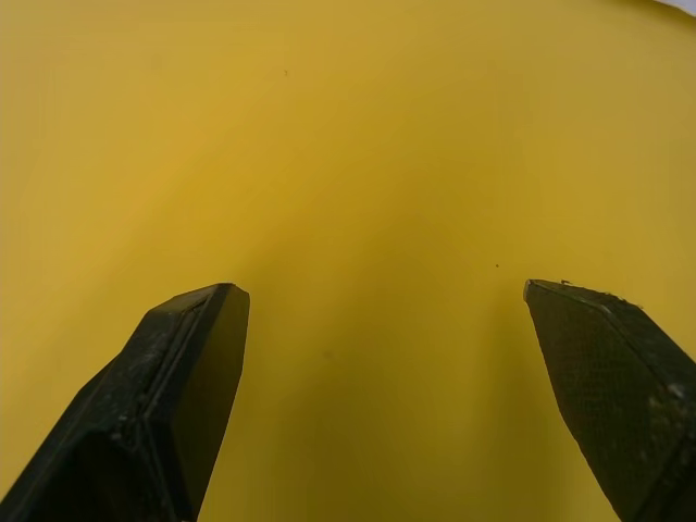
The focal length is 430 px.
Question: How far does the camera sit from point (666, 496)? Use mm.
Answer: 59 millimeters

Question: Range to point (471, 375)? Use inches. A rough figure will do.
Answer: 4 inches

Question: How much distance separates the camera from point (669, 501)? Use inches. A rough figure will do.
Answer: 2 inches

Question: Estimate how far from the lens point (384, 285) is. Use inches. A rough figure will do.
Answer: 4 inches

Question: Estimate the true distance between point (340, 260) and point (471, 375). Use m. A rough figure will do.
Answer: 0.04 meters

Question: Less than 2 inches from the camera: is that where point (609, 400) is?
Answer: No

